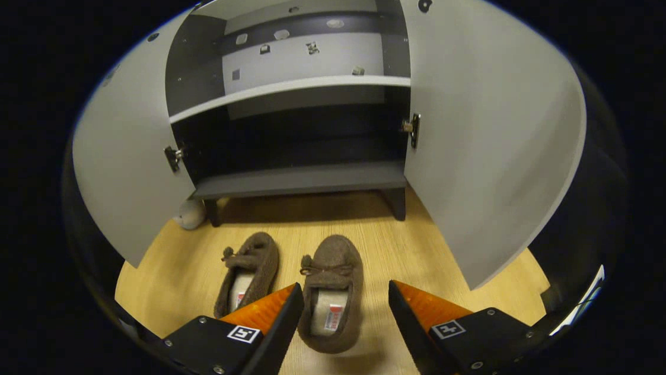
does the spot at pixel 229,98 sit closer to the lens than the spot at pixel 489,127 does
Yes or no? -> No
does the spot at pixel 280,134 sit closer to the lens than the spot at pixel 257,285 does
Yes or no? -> No
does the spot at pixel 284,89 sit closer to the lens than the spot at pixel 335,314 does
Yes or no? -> No
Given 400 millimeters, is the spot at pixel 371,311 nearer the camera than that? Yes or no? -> Yes
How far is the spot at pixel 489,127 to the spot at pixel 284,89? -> Best guess: 276 millimeters.
